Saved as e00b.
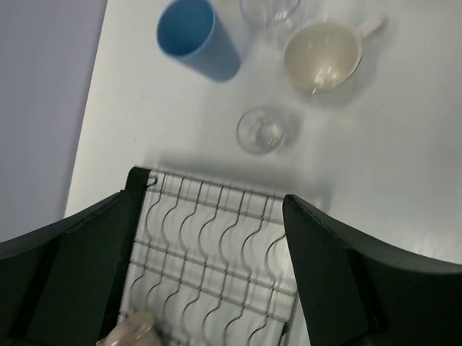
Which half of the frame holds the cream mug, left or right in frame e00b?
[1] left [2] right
2
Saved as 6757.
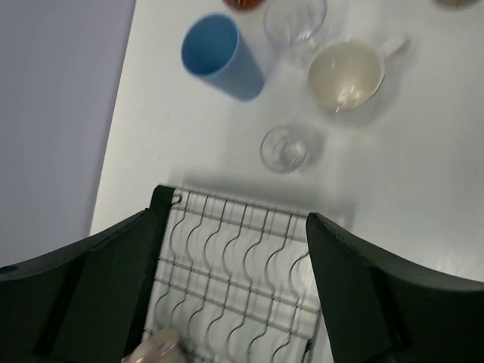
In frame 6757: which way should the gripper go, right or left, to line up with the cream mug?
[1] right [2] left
1
